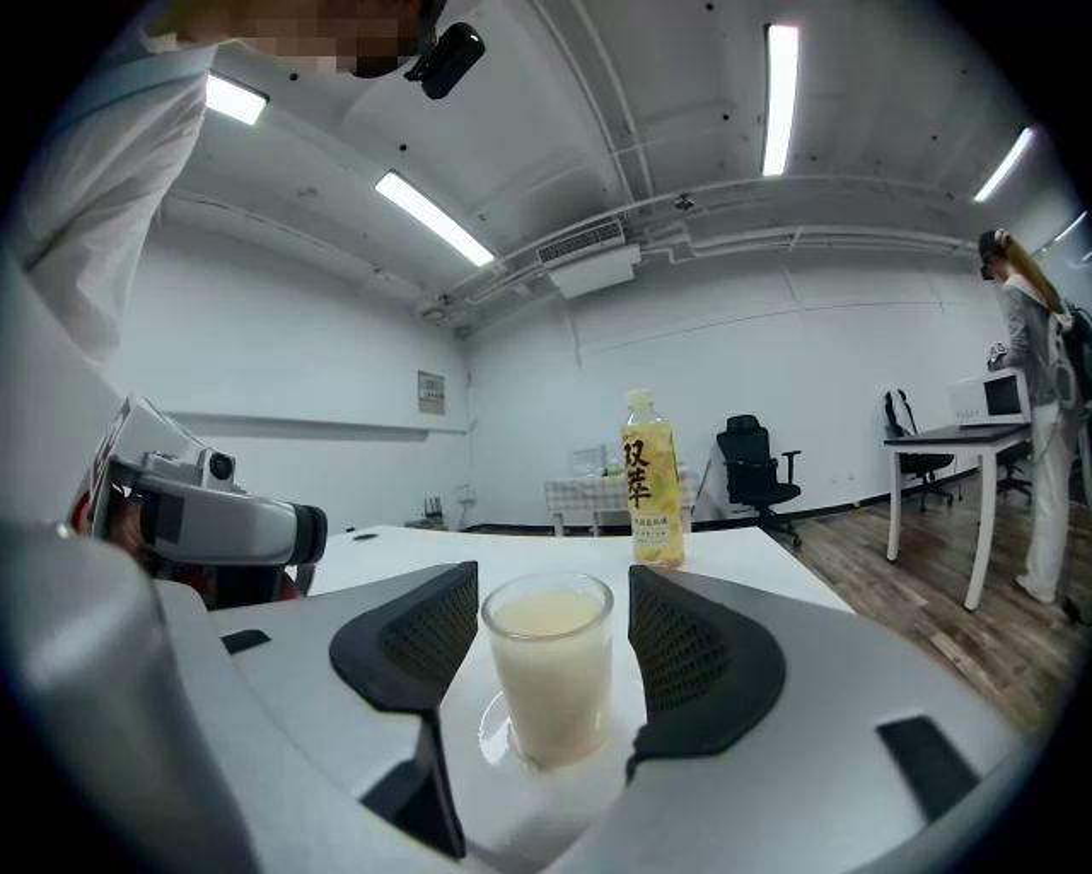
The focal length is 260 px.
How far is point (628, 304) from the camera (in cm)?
276.0
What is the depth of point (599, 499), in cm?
170.1
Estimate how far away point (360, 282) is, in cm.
225.0
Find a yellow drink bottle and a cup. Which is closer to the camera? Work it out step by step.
Yellow drink bottle: at (645, 436), depth: about 26.2 cm
Cup: at (548, 623), depth: about 8.8 cm
Comparison: 8.8 < 26.2
Closer to the camera: cup
